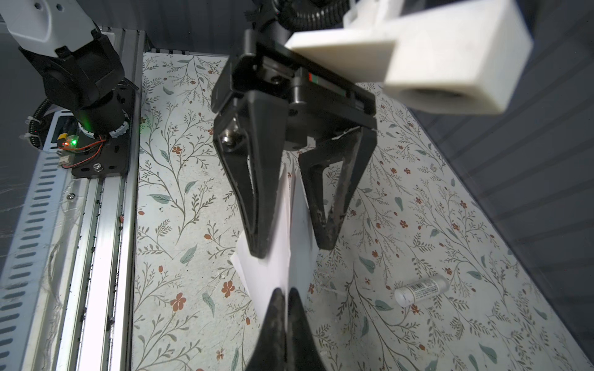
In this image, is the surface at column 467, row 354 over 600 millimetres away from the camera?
No
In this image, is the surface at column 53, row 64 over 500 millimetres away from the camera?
No
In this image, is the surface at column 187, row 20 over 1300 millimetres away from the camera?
No
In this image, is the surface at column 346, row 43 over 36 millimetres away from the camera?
Yes
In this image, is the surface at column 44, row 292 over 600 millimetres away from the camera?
No
